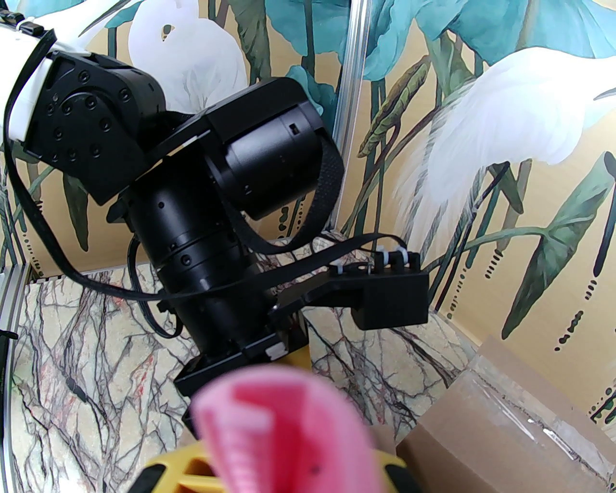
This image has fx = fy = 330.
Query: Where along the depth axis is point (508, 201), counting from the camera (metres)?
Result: 0.41 m
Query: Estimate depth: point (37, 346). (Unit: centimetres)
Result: 36 cm
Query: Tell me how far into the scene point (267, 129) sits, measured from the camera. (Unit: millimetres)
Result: 150 mm
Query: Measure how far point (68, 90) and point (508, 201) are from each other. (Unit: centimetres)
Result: 55 cm
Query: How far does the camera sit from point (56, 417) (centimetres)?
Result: 28 cm
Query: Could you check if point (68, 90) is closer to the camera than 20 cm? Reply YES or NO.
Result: YES
